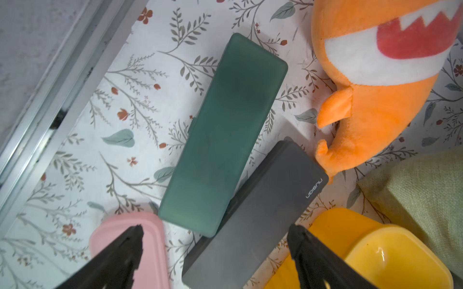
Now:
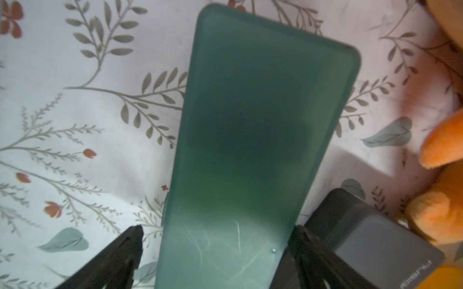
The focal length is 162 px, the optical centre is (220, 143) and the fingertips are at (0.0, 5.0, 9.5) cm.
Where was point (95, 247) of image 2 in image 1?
[137, 147]
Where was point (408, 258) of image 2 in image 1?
[310, 174]
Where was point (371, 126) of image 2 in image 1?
[299, 109]
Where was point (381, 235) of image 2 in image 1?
[297, 156]
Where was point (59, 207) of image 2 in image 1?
[127, 114]
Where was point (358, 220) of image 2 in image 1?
[287, 148]
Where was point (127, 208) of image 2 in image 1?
[166, 124]
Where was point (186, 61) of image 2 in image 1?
[218, 55]
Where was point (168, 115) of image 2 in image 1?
[203, 77]
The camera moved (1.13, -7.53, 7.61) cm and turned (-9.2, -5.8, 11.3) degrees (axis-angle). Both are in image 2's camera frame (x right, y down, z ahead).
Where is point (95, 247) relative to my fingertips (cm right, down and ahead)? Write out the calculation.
Same point in image 1: (137, 147)
Lens distortion: small
Corrected for the turn = (137, 147) rotated by (9.2, 5.8, -11.3) degrees = (156, 135)
Disparity in y = 135 - 247 = -112 px
Pixels from centre = 135 - 143 = -8 px
Depth = (focal length * move down - pixels from centre * move ahead) / disparity = (162 * (-7.53) - (-8) * 7.61) / (-112) = (-1219.86 - (-60.88)) / (-112) = -1158.98 / (-112) = 10.3 cm
Right of the camera: about -7.9 cm
Down from the camera: about 6.2 cm
From the fingertips = (right, down, depth) - fingertips = (-7.9, 6.2, 10.3) - (0.0, 5.0, 9.5) = (-7.9, 1.2, 0.8) cm
Is that point where the fingertips would close? no
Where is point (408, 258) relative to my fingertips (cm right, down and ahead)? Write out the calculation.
Same point in image 1: (310, 174)
Lens distortion: small
Corrected for the turn = (310, 174) rotated by (9.2, 5.8, -11.3) degrees = (334, 128)
Disparity in y = 128 - 258 = -130 px
Pixels from centre = 128 - 143 = -15 px
Depth = (focal length * move down - pixels from centre * move ahead) / disparity = (162 * (-7.53) - (-15) * 7.61) / (-130) = (-1219.86 - (-114.15)) / (-130) = -1105.71 / (-130) = 8.5 cm
Right of the camera: about 9.9 cm
Down from the camera: about 5.7 cm
From the fingertips = (right, down, depth) - fingertips = (9.9, 5.7, 8.5) - (0.0, 5.0, 9.5) = (9.9, 0.7, -1.0) cm
Is that point where the fingertips would close? no
